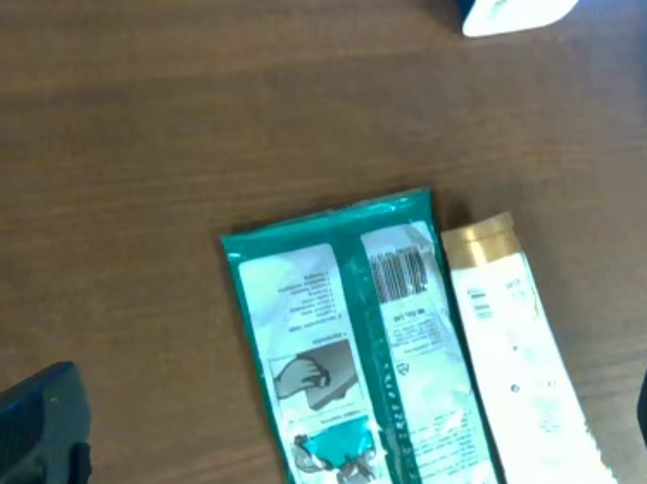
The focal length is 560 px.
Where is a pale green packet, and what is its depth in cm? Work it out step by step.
Pixel: (337, 271)
Edge pixels: (265, 391), (459, 344)
Apparent size = √((459 - 265)² + (391 - 344)²) = 200 px
Real size ≈ 12.9 cm
Distance = focal length × real size / apparent size = 560 × 12.9 / 200 = 36.1 cm
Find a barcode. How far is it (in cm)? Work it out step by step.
Pixel: (397, 267)
Edge pixels: (374, 281), (424, 266)
Apparent size = √((424 - 374)² + (281 - 266)²) = 52 px
Real size ≈ 3.5 cm
Distance = focal length × real size / apparent size = 560 × 3.5 / 52 = 37.7 cm
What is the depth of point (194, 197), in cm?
36.5
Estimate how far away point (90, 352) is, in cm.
33.8
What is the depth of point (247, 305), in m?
0.351
